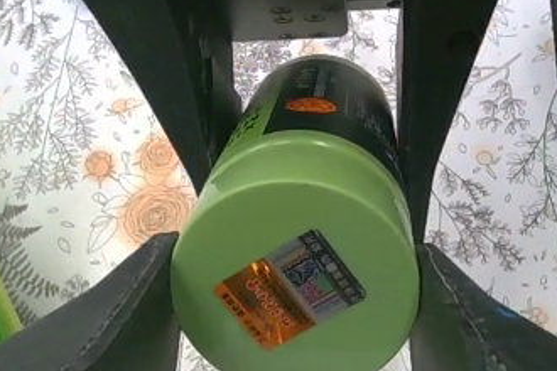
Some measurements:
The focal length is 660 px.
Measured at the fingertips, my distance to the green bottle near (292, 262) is 2.3 centimetres.
